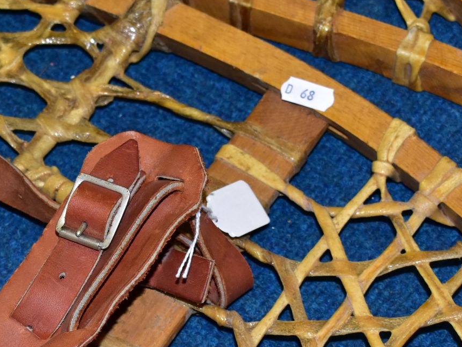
(1) Any idea how far the spot at x=213, y=283 is from the spot at x=423, y=169?
1) 10.1 inches
2) 21.9 inches
3) 47.2 inches
4) 4.7 inches
Solution: 4
(2) I'd like the distance from the camera to the string tie on tag at x=190, y=250.
1) 51.8 inches
2) 30.3 inches
Solution: 2
(3) I'd like the distance from the camera to the leather binding at x=35, y=300.
1) 29.8 inches
2) 20.8 inches
Solution: 1
